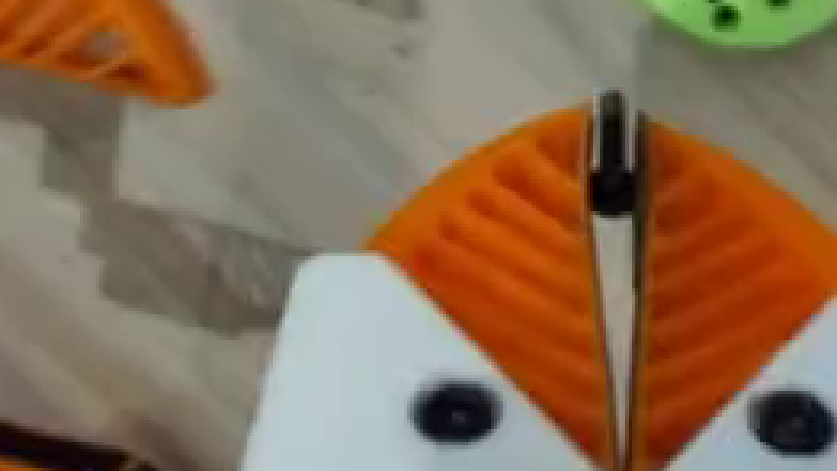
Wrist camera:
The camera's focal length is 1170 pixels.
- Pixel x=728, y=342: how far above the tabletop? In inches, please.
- 12.0 inches.
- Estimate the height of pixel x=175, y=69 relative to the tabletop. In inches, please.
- 6.5 inches.
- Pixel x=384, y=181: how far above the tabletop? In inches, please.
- 0.0 inches.
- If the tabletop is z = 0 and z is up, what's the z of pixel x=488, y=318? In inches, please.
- 12.1 inches.
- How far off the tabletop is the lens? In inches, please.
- 16.1 inches.
